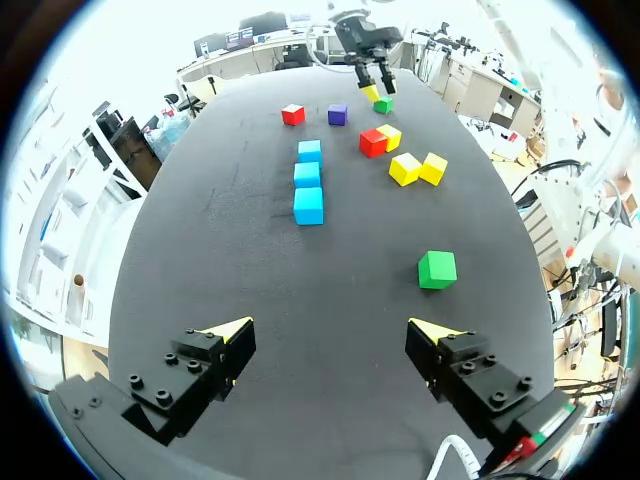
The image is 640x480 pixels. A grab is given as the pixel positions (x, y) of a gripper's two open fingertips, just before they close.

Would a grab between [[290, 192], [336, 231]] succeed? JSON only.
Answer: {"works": true}

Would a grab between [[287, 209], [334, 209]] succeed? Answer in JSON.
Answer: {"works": true}

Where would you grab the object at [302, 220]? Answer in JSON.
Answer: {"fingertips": [[288, 212], [332, 210]]}

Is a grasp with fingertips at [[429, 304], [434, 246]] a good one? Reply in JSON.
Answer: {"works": true}

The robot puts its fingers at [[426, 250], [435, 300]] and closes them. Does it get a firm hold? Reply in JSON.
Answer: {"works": true}

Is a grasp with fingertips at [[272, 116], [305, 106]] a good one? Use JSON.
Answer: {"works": false, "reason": "misses"}

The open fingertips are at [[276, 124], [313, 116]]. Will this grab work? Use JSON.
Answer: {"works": true}

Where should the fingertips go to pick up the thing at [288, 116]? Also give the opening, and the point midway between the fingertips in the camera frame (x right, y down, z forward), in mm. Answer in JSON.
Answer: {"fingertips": [[279, 126], [308, 111]], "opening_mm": 74, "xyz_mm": [-67, -241, 345]}

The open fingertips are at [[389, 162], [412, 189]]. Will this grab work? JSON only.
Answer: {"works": true}

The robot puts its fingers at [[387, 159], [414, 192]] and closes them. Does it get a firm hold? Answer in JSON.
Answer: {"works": true}

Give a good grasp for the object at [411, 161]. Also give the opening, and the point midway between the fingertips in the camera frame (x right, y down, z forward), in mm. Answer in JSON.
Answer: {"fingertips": [[384, 167], [420, 185]], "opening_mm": 55, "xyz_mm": [100, -95, 268]}

